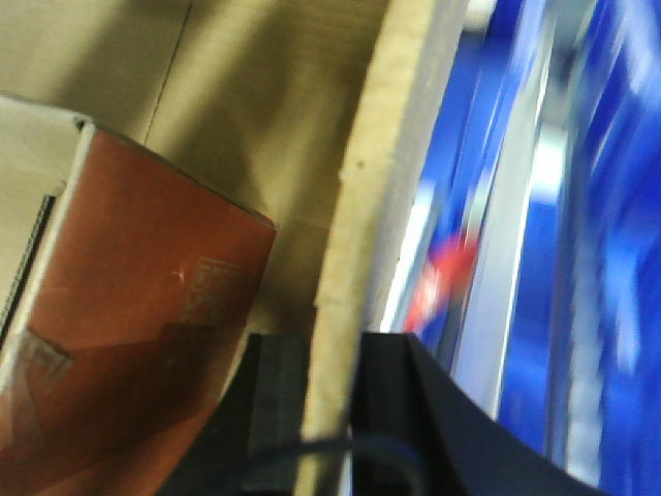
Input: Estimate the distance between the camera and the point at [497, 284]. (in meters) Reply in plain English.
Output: The z-distance from the camera to the point at [497, 284] is 0.455 metres.
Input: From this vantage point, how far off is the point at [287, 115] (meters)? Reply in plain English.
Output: The point at [287, 115] has a depth from the camera of 0.275 metres.
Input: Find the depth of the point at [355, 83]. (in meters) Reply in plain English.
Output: From where the picture was taken, the point at [355, 83] is about 0.275 metres away.
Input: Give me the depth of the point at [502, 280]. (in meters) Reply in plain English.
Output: Seen from the camera, the point at [502, 280] lies at a depth of 0.457 metres.
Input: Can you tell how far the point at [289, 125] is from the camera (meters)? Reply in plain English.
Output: The estimated depth of the point at [289, 125] from the camera is 0.274 metres.
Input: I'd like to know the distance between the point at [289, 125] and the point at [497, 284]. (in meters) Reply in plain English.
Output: The direct distance between the point at [289, 125] and the point at [497, 284] works out to 0.270 metres.
